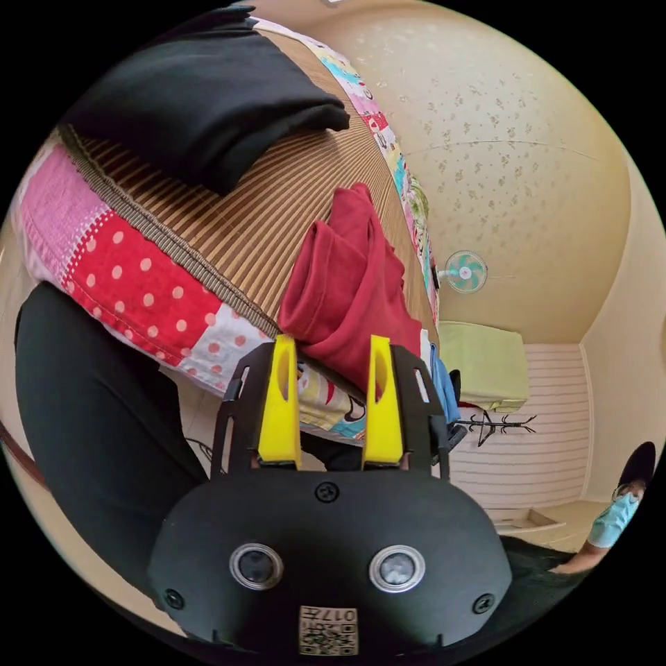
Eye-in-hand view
**Question:** Find the depth of the surface at 187,279. Answer in centimeters.
**Answer:** 11.9 centimeters from the camera.

**Question:** If I'm looking through this camera, how far away is the surface at 309,184? Answer in centimeters.
**Answer:** I'd say 23.7 centimeters.

**Question:** What's the spatial distance between the surface at 463,336 and the surface at 309,184? Answer in centimeters.
**Answer:** The distance is about 276.6 centimeters.

**Question:** what is distance of the surface at 485,334 to the camera
Answer in centimeters.
**Answer:** 222.9 centimeters from the camera.

